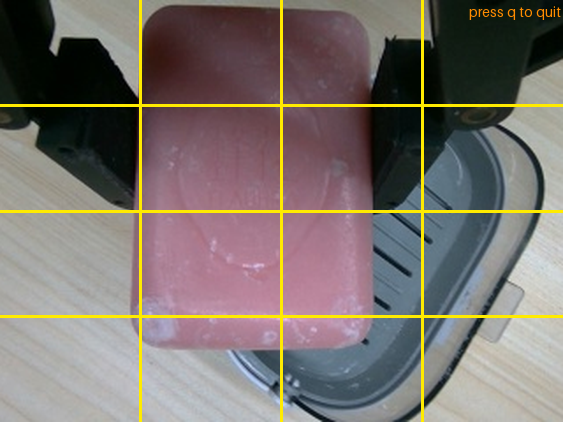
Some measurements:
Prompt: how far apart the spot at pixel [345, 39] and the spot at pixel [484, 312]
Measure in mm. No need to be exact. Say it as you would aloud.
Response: One hundred fifty-four millimetres.

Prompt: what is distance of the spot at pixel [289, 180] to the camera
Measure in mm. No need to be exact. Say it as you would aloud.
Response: Seventy-eight millimetres.

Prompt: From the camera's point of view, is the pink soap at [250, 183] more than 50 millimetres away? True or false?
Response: True.

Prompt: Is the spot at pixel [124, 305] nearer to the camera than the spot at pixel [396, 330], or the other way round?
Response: The spot at pixel [396, 330].

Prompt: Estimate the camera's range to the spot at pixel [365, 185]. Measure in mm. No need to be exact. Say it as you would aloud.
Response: Eighty millimetres.

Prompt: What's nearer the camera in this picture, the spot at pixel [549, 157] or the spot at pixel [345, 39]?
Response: The spot at pixel [345, 39].

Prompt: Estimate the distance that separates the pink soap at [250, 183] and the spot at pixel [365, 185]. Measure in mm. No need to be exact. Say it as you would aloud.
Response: Twenty-four millimetres.

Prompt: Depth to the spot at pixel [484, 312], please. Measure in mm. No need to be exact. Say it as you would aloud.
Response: One hundred seventy-nine millimetres.

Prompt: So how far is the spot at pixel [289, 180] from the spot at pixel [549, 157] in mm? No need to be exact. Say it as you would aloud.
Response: One hundred seventy-nine millimetres.

